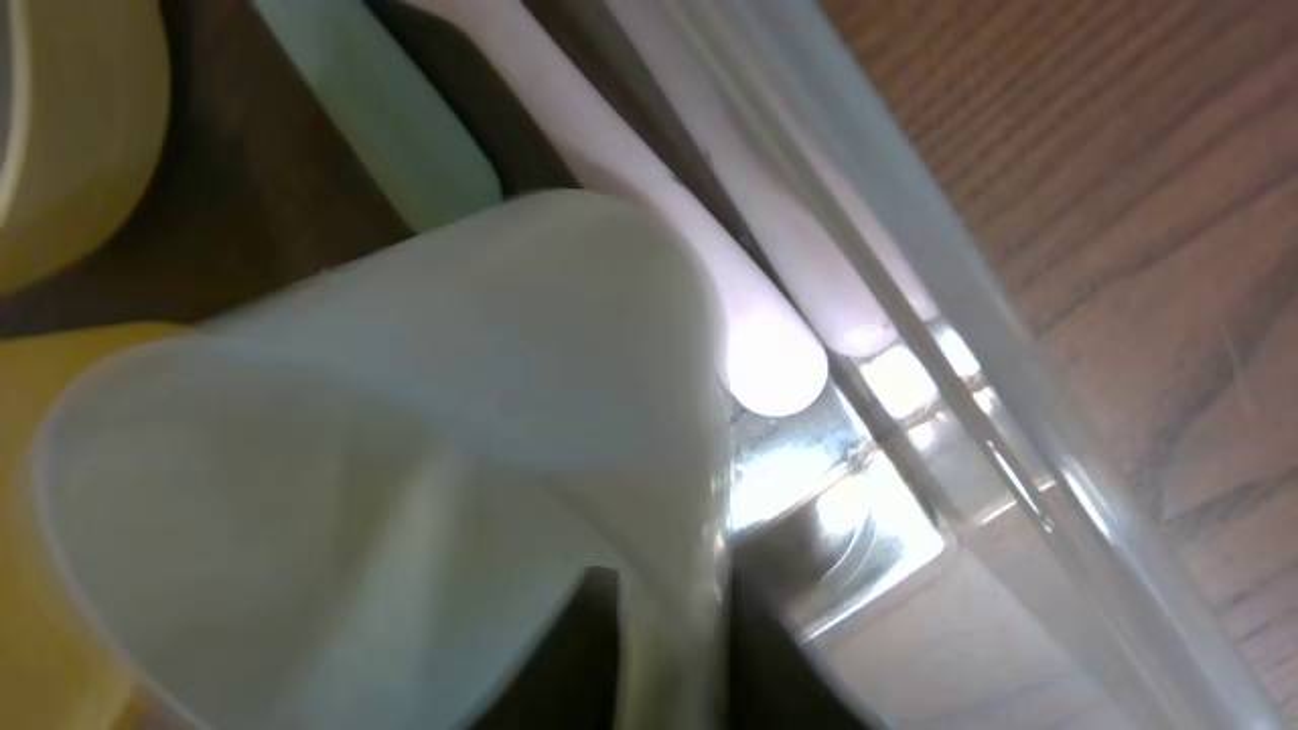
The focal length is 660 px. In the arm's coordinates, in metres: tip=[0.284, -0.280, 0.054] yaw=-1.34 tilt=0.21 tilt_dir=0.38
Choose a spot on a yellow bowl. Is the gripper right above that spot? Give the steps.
Yellow bowl: at (88, 100)
Spot straight below the gripper: (657, 460)
Error right in the picture ≈ -0.095 m
Error up in the picture ≈ 0.072 m
Picture right, in the arm's axes = (cos(yaw), sin(yaw)) = (cos(-1.34), sin(-1.34)) = (0.229, -0.973)
Picture up, in the arm's axes = (-sin(yaw), cos(yaw)) = (0.973, 0.229)
Move = error right * picture right + error up * picture up = -0.095 * (0.229, -0.973) + 0.072 * (0.973, 0.229) = (0.048, 0.109) m
New position = tip + move = (0.284, -0.280) + (0.048, 0.109) = (0.332, -0.171) m
Distance to move = sqrt(0.048^2 + 0.109^2) = 0.119 m
Lined up (within 0.02 m)? 0.119 >= 0.02, so no
